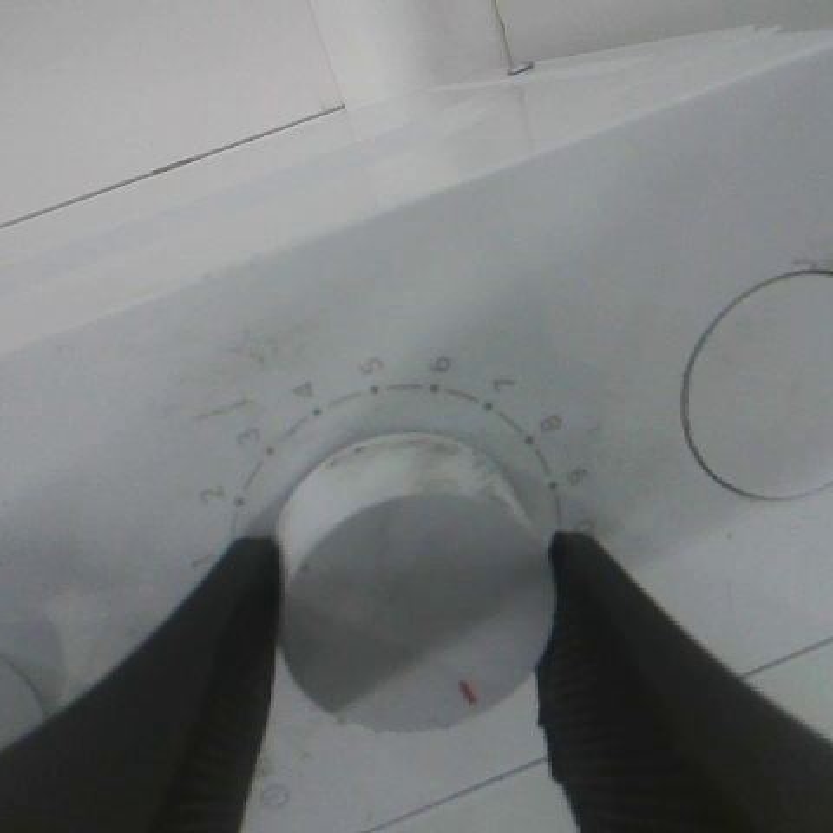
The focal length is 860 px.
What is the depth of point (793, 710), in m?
0.151
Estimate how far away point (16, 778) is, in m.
0.065
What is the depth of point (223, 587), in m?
0.101
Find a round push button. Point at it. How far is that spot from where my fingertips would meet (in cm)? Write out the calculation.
Where the fingertips would meet: at (404, 607), depth ≈ 12.0 cm
Round push button: at (793, 384), depth ≈ 13.1 cm
Forward = object depth - fingertip depth = 13.1 - 12.0 = 1.1 cm
Right of the fingertips ≈ 5.8 cm
Down from the fingertips ≈ -3.1 cm
Distance = √(forward² + right² + down²) = √(1.1² + 5.8² + (-3.1)²) = 6.7 cm
